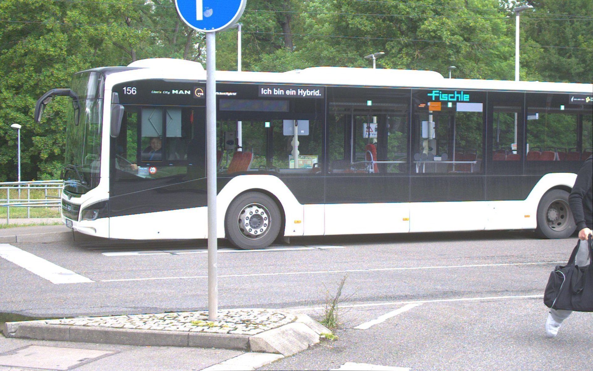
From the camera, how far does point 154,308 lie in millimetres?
10708

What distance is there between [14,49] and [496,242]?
150 ft

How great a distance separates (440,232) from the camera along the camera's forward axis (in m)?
18.4

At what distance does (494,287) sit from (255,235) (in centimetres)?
555

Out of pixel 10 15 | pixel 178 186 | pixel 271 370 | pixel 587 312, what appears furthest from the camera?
pixel 10 15

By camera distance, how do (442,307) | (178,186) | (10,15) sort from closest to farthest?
(442,307), (178,186), (10,15)

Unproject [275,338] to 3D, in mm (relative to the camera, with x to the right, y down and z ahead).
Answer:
(-150, 1207, 8211)

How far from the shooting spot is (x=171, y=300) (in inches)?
443

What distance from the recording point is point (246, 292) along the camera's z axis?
11852mm

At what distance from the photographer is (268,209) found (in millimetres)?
17324

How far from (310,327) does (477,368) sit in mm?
1538

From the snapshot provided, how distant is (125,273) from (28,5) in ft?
162

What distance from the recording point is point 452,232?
1845 centimetres

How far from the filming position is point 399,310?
10399 millimetres

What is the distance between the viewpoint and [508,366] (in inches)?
306

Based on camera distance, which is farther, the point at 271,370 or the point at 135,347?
the point at 135,347

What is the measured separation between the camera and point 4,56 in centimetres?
6199

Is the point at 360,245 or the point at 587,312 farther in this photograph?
the point at 360,245

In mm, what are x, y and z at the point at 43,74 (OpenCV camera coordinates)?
(-13780, -5851, 58142)

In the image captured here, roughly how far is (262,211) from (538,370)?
31.9ft

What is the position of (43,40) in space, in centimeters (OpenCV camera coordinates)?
(-1409, -784, 5934)

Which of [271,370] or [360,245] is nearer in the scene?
[271,370]

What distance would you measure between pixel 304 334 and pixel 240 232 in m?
8.61
